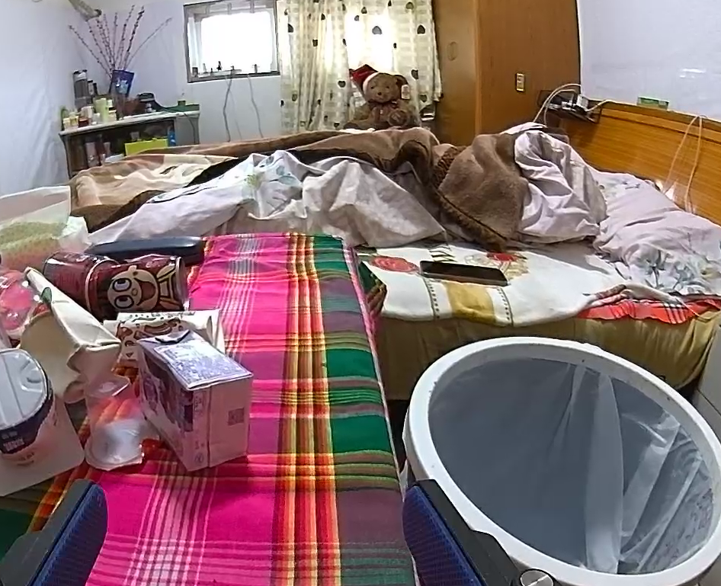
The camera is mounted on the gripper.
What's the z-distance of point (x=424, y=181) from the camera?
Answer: The camera is 100.5 centimeters from point (x=424, y=181).
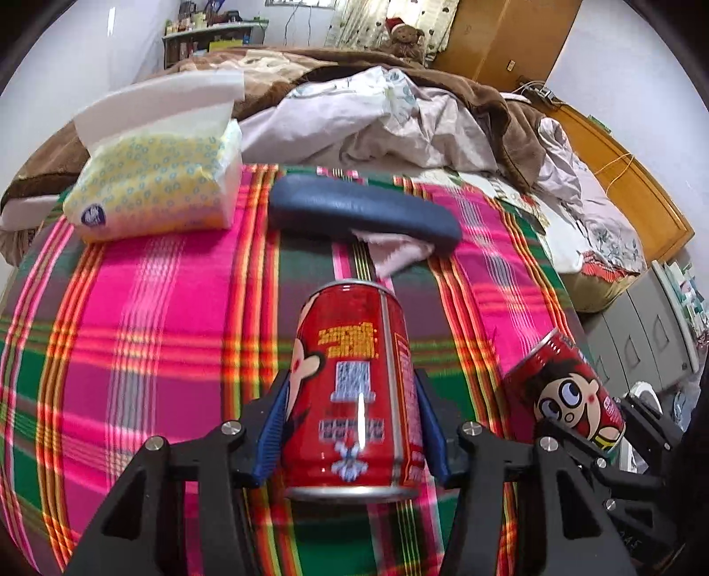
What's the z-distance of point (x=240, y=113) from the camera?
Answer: The camera is 27.2 centimeters from point (x=240, y=113).
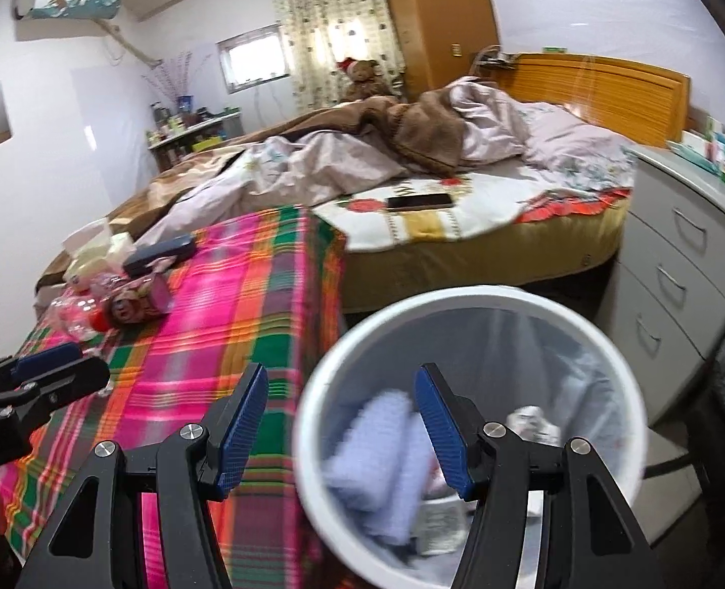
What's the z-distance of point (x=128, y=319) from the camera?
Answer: The camera is 28.0 centimeters from point (x=128, y=319).
